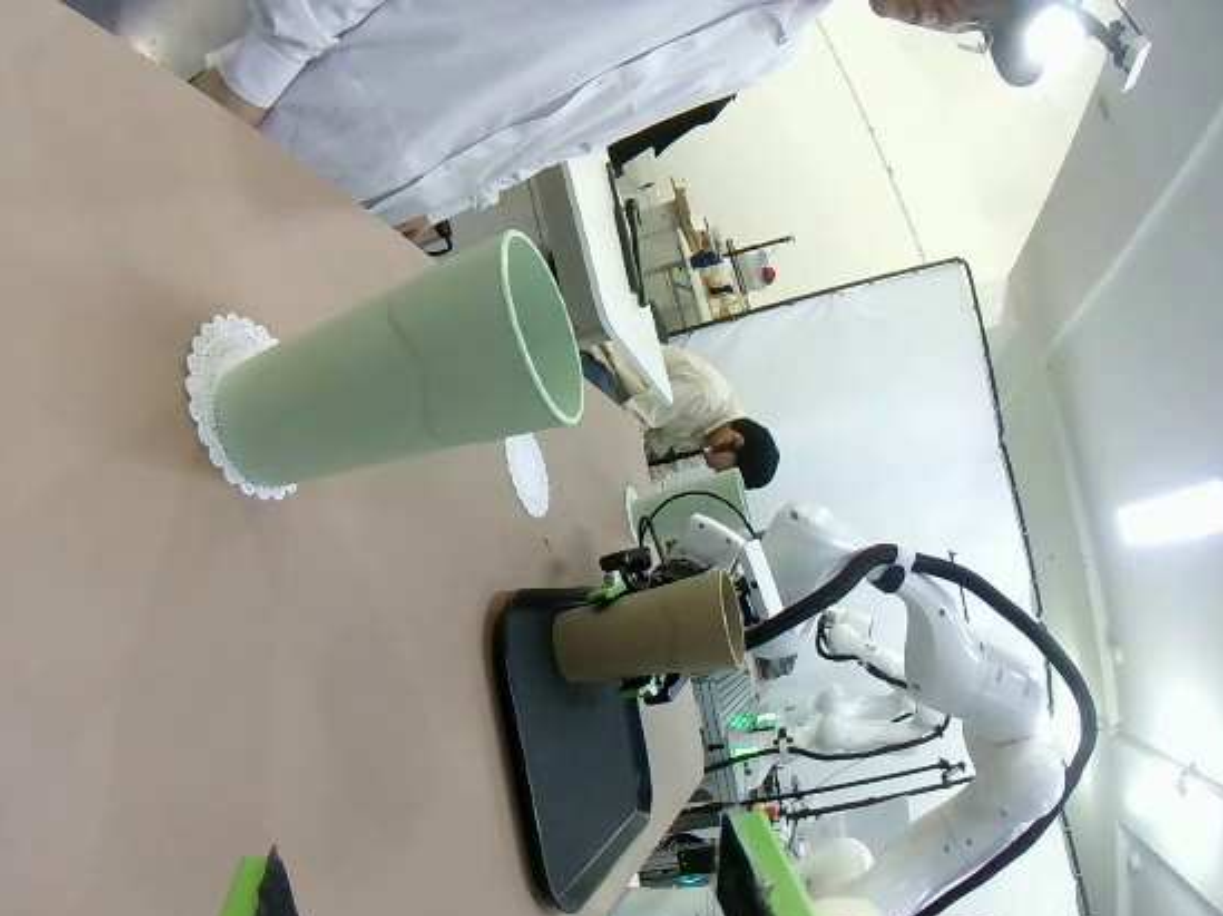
[INFO] the mint cup length estimate: 0.173 m.
[INFO] the mint cup span across: 0.071 m.
[INFO] proximity winner the tray vs the mint cup: The mint cup.
[INFO] the tray @ (566, 770)–the mint cup @ (404, 375) distance: 0.446 m.
